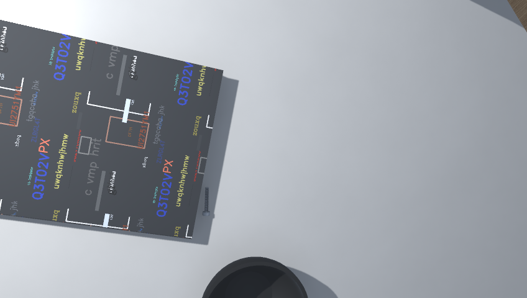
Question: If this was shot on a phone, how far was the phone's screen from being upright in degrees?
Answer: 79

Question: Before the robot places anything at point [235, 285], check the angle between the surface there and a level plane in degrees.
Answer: 0

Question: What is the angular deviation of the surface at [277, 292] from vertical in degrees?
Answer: 53

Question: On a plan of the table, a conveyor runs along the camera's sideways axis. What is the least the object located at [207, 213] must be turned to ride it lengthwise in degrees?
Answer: 88

